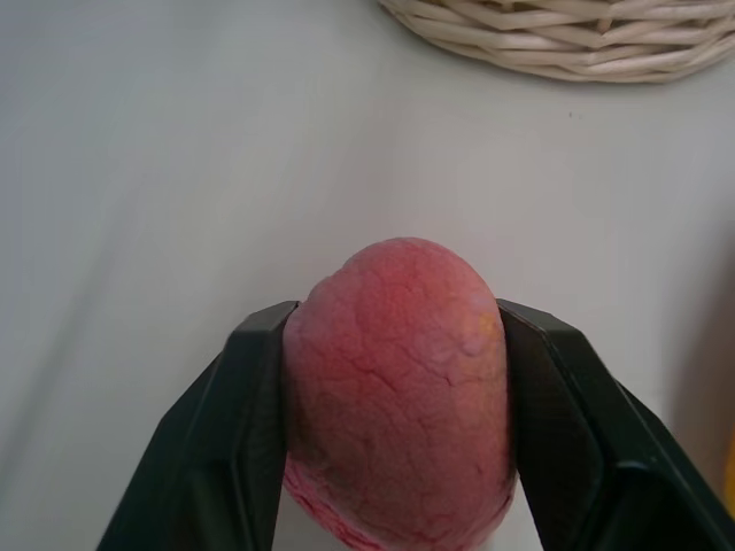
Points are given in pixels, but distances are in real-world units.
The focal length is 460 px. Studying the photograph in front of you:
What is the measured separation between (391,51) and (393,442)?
0.627 feet

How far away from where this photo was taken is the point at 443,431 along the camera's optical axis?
67 millimetres

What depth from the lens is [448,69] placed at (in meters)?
0.202

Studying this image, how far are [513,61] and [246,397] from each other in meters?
0.174

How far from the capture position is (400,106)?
0.194m

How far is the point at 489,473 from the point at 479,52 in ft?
0.553

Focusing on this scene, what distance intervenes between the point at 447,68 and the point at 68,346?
7.28 inches

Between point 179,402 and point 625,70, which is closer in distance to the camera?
point 179,402

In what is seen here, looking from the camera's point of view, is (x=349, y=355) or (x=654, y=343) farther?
(x=654, y=343)

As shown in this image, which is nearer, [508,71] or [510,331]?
[510,331]

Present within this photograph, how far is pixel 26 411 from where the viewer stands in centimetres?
13.1

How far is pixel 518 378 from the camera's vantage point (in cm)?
7.6

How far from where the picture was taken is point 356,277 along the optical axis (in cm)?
7.8

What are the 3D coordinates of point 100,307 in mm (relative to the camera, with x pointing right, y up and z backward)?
(-88, -11, -152)

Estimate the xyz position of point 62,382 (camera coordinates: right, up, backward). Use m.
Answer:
(-0.091, -0.033, -0.136)

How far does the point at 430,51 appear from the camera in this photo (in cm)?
20.6

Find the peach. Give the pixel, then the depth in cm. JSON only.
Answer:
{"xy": [395, 390], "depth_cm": 6.8}

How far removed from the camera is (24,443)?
12.4cm
